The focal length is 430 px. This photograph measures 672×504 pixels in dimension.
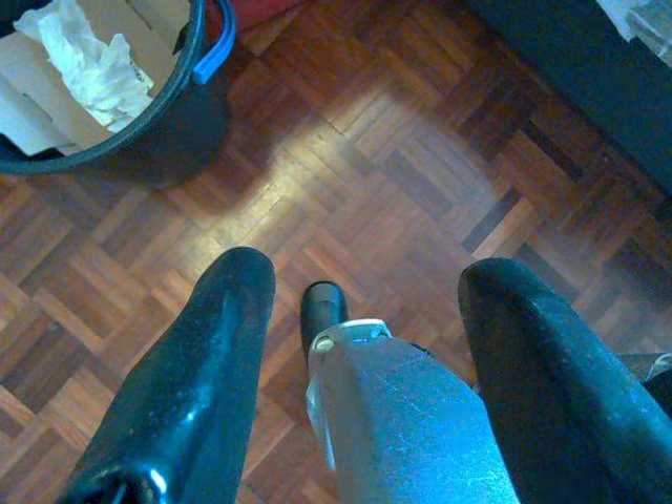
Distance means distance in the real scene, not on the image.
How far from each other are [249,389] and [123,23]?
1.747ft

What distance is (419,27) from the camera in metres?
0.66

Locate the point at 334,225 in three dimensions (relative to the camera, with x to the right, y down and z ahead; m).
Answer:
(0.003, -0.043, 0.648)

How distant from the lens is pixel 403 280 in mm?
653

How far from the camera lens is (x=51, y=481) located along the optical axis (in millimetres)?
620

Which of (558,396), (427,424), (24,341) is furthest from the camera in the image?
(24,341)

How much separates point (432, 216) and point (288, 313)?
268mm

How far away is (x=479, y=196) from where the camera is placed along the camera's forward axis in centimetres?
66.1

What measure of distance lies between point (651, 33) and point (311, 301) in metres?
0.52

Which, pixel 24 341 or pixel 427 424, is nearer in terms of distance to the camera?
pixel 427 424

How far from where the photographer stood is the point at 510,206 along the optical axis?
663 mm

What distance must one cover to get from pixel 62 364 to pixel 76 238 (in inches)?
7.42

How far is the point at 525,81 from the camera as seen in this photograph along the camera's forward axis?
666 millimetres

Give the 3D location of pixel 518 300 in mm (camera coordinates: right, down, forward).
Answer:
(34, 9, 76)

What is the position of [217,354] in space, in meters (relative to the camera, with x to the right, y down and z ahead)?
(-0.017, 0.015, 0.063)

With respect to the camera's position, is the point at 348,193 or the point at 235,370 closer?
the point at 235,370

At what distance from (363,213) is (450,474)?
545 millimetres

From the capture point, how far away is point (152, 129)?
37.6 centimetres

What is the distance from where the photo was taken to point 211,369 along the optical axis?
6.0 centimetres

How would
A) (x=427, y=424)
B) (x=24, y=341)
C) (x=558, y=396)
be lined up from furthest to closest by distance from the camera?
(x=24, y=341), (x=427, y=424), (x=558, y=396)

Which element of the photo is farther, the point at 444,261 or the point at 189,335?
the point at 444,261

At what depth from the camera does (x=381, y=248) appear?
65.2 cm

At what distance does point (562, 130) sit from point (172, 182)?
603 mm
